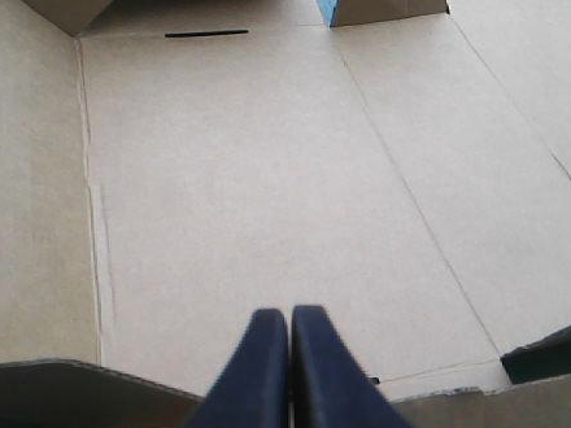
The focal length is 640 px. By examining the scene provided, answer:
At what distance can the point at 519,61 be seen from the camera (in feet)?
1.575

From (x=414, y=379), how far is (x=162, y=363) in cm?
11.5

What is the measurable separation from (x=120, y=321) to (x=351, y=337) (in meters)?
0.109

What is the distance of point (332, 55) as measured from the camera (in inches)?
18.30

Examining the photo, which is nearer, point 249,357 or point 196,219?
point 249,357

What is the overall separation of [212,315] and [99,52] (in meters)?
0.224

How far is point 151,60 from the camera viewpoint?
1.437ft

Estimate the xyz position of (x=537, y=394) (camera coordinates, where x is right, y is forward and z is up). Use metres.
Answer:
(0.076, 0.199, -0.055)

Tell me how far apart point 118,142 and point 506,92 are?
0.269 meters

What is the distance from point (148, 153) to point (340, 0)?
0.624ft

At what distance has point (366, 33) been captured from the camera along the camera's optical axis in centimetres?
48.9

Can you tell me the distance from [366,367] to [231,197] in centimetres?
12.1

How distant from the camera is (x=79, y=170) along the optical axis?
360 mm

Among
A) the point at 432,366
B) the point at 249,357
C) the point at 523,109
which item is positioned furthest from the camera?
the point at 523,109

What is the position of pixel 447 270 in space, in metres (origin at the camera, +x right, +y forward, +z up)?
(0.086, 0.343, -0.030)

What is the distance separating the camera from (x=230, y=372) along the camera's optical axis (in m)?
0.093

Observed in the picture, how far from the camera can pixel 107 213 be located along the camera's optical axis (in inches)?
13.59

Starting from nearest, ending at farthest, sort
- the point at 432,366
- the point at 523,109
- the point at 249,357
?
1. the point at 249,357
2. the point at 432,366
3. the point at 523,109

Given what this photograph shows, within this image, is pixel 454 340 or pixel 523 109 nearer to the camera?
pixel 454 340

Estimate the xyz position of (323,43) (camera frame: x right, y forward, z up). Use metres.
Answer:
(0.029, 0.474, 0.128)

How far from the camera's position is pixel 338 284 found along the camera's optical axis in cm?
33.0

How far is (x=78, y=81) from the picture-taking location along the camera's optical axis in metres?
0.416

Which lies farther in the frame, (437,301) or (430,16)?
(430,16)
